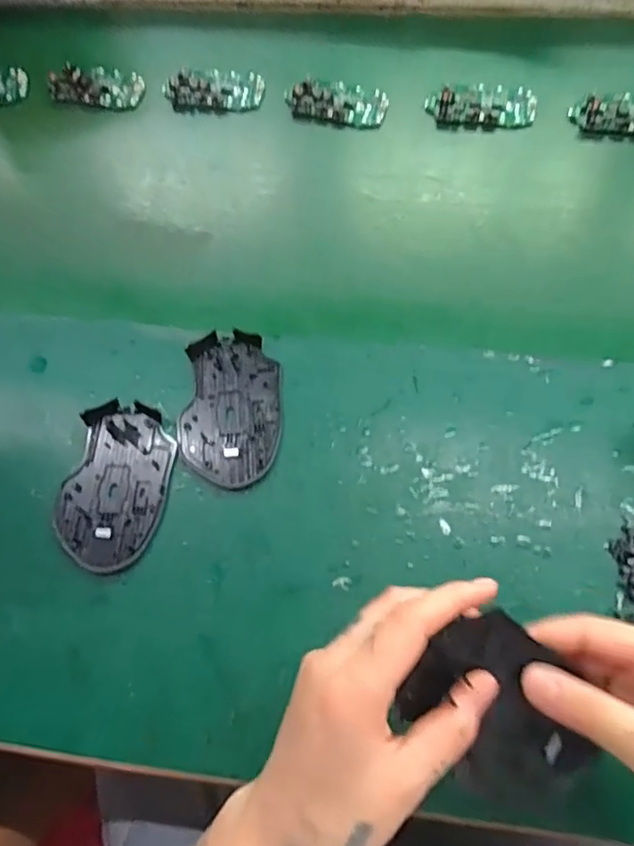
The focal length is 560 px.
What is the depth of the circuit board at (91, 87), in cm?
56.1
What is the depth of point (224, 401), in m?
0.403
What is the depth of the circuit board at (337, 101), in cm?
53.5
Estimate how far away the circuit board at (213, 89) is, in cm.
55.0
